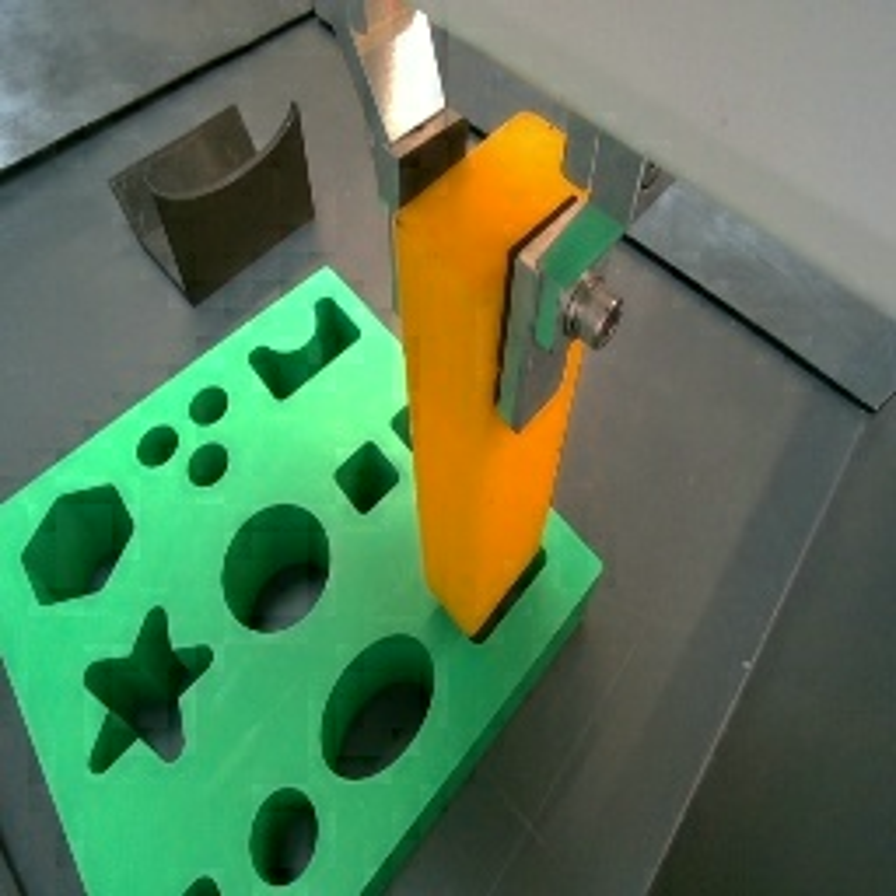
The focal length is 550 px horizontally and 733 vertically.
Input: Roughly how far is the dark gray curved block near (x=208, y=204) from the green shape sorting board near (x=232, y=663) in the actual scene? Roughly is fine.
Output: Just about 10 inches.
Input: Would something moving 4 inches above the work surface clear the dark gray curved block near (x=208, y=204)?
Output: yes
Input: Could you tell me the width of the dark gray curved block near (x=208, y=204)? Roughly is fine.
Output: About 6 inches across.
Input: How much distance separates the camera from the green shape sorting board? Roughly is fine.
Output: Looks like 10 inches.
